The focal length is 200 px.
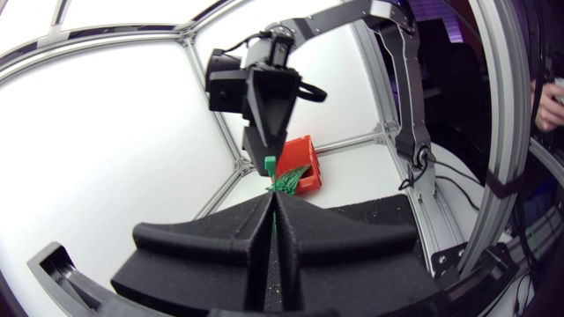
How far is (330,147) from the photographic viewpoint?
829 mm

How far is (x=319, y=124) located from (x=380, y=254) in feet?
2.697

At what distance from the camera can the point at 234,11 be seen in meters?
0.726

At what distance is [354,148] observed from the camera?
789 mm

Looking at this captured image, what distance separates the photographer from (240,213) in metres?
0.066

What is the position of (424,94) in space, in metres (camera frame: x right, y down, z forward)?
(1.034, -0.337, 1.059)

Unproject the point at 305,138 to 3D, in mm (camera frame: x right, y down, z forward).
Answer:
(121, -19, 758)

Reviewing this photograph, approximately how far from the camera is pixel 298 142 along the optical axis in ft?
2.523

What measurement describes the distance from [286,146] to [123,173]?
0.601 meters

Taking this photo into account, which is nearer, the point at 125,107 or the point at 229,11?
the point at 125,107

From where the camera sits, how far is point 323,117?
2.676ft

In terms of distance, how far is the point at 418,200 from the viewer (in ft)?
1.149

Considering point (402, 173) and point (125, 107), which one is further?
point (125, 107)

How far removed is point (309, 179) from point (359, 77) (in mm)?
445

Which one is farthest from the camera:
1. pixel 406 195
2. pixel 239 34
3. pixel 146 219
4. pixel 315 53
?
pixel 239 34

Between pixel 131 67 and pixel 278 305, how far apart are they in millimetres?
841

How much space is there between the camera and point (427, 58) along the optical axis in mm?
846

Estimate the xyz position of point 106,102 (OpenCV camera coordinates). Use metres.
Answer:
(-0.533, -0.131, 0.460)

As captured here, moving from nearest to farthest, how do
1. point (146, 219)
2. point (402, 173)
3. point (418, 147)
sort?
point (418, 147) → point (402, 173) → point (146, 219)

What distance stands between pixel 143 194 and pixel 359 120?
0.857m

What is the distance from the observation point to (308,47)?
71.5 centimetres

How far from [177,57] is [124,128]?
44.4cm

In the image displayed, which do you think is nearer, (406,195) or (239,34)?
(406,195)
